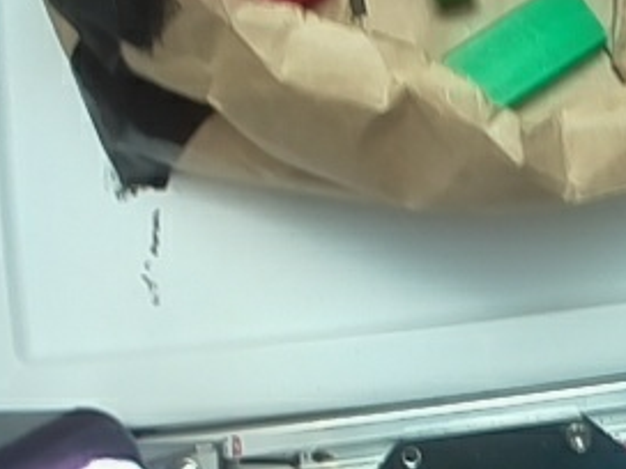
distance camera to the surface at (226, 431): 28cm
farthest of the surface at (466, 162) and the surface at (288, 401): the surface at (288, 401)
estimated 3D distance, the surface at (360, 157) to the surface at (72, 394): 16cm
